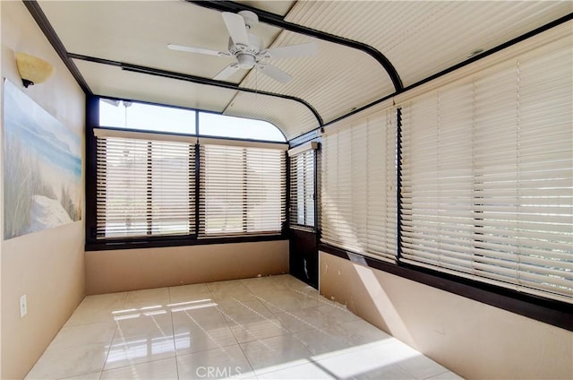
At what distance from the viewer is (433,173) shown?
8.14 ft

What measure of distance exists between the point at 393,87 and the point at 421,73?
0.34 metres

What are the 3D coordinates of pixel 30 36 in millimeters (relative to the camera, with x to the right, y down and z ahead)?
(-1972, -1185, 2166)

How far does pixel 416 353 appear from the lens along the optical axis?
251 centimetres

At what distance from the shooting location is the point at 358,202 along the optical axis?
3.38 meters

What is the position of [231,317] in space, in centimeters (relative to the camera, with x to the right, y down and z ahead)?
(-64, 148, 327)

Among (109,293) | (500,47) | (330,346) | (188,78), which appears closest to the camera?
(500,47)

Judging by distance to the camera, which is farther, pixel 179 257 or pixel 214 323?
pixel 179 257

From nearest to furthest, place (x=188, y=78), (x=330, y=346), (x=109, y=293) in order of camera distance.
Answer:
(x=330, y=346) < (x=188, y=78) < (x=109, y=293)

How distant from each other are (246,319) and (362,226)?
1.72 m

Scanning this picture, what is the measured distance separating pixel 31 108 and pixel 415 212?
10.8ft

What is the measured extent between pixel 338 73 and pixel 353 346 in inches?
110

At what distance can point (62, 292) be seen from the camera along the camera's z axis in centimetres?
296

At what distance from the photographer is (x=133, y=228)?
4168 mm

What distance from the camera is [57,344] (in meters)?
2.63

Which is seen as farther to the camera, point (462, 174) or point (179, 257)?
point (179, 257)

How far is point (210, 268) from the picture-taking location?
4566 millimetres

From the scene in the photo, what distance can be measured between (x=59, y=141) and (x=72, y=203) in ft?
2.56

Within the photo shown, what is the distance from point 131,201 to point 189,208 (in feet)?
2.70

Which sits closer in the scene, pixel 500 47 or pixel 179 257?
pixel 500 47

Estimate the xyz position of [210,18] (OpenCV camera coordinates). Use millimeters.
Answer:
(-611, -1385, 2268)

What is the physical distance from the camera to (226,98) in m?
4.10

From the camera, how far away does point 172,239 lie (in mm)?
4363
